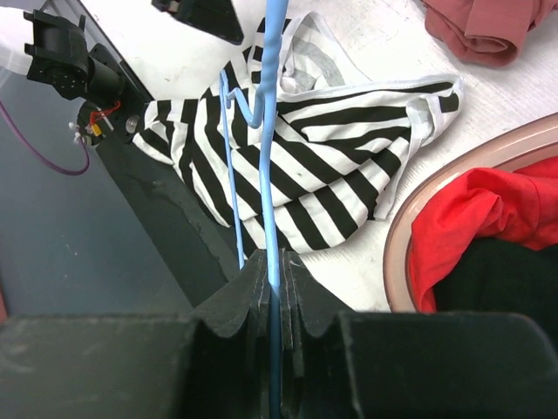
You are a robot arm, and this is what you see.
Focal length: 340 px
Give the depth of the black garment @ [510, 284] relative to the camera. 10.6 inches or so.
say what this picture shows A wrist-camera view of a dark gripper and a light-blue hanger over a crumpled black-and-white striped cloth, with other fabrics and robot parts nearby.
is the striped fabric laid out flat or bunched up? It's bunched up and wrinkled.
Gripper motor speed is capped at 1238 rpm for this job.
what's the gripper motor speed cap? 1238 rpm
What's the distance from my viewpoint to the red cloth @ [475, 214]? Estimated at 10.3 inches.
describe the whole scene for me The camera looks down past a dark gripper at a pale surface with a crumpled black-and-white striped cloth and a light-blue hanger. On the right, a round-rimmed container holds red and black fabric, with a folded dusty-red cloth above it. On the left there is a grey area and black mechanical parts with some wiring.
